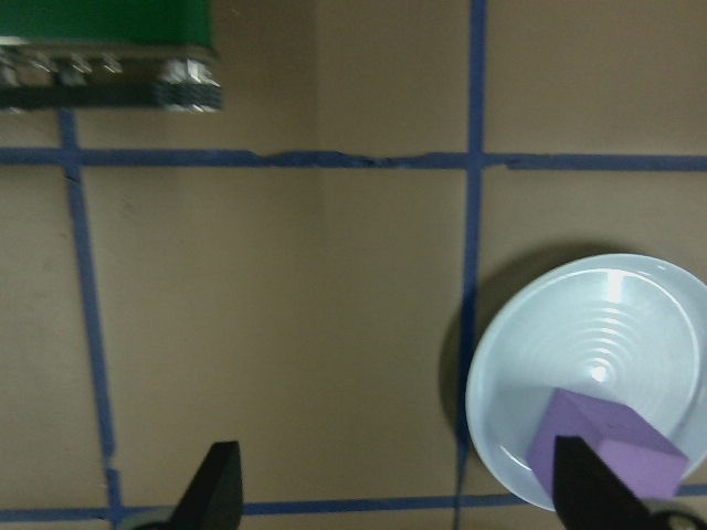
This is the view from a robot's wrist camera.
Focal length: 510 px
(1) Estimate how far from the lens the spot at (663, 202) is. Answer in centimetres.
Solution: 33.2 centimeters
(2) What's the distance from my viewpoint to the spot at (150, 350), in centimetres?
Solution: 33.0 centimeters
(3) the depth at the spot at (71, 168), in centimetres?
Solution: 30.1 centimeters
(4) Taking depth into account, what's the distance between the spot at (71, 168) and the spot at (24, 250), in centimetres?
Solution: 5.9 centimeters
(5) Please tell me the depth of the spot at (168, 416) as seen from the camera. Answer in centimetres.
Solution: 34.2 centimeters
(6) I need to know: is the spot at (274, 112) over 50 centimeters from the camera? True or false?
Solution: False
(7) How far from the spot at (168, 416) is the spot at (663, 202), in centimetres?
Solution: 35.5 centimeters
